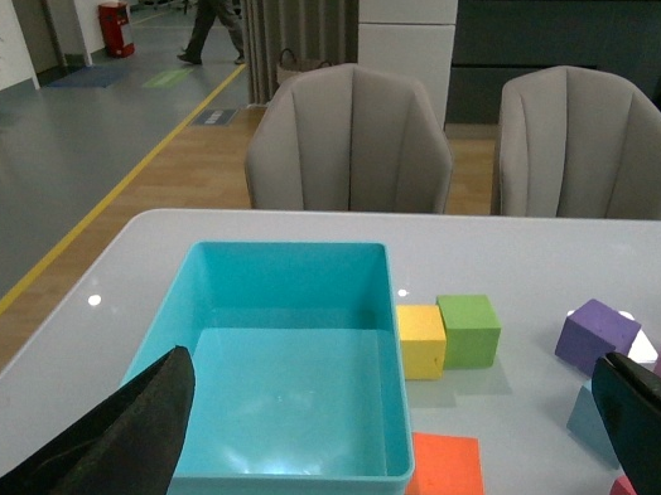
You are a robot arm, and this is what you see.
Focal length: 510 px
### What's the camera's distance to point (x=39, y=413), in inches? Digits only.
21.0

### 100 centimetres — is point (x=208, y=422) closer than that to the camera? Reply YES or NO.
YES

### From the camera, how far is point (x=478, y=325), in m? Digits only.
0.541

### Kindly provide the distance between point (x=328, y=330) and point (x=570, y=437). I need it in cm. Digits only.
29.3

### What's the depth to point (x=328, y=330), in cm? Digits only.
62.8

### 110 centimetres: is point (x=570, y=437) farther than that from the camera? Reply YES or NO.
NO

